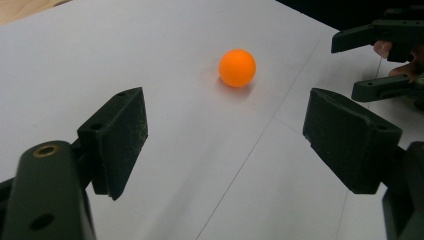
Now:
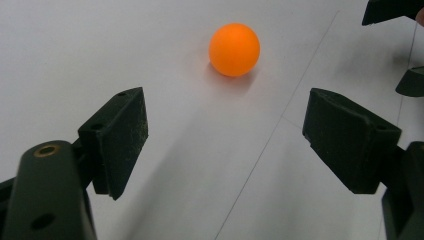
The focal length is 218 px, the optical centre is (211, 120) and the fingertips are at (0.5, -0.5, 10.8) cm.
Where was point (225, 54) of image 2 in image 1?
[230, 70]
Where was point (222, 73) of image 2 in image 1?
[228, 84]
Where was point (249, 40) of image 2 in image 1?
[248, 61]
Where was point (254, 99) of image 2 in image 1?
[252, 104]
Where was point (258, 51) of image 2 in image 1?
[255, 68]
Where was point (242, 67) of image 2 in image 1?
[243, 80]
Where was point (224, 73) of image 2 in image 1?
[229, 84]
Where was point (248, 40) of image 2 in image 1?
[247, 60]
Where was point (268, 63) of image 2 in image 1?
[263, 78]
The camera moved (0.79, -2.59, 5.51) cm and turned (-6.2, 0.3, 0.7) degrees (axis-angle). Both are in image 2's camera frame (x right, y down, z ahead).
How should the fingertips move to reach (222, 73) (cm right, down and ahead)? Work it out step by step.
Match in image 1: (228, 84)
Lens distortion: small
Without the rotation = (228, 84) rotated by (6.2, -0.3, -0.7) degrees = (227, 59)
Shift in y = 59 - 73 = -14 px
Pixels from centre = 59 - 120 = -61 px
Depth = (focal length × move down - pixels from centre × move ahead) / shift = (218 × (-2.59) - (-61) × 5.51) / (-14) = (-564.62 - (-336.11)) / (-14) = -228.51 / (-14) = 16.3 cm
Right of the camera = (x - centre x) × depth / focal length = (222 - 211) × 16.3 / 218 = 0.8 cm
Down from the camera = (y - centre y) × depth / focal length = (73 - 120) × 16.3 / 218 = -3.5 cm
Offset = (right, down, depth) - fingertips = (0.8, -3.5, 16.3) - (0.5, -0.5, 10.8) = (0.3, -3.0, 5.5) cm
Between the fingers? no
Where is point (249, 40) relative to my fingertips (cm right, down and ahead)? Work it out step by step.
Match in image 1: (248, 61)
Lens distortion: small
Without the rotation = (248, 61) rotated by (6.2, -0.3, -0.7) degrees = (247, 34)
Shift in y = 34 - 40 = -6 px, too small to triangulate
Depth by eye ≈ 15.7 cm
Right of the camera = (x - centre x) × depth / focal length = (249 - 211) × 15.7 / 218 = 2.7 cm
Down from the camera = (y - centre y) × depth / focal length = (40 - 120) × 15.7 / 218 = -5.8 cm
Offset = (right, down, depth) - fingertips = (2.7, -5.8, 15.7) - (0.5, -0.5, 10.8) = (2.2, -5.3, 4.9) cm
Between the fingers? no
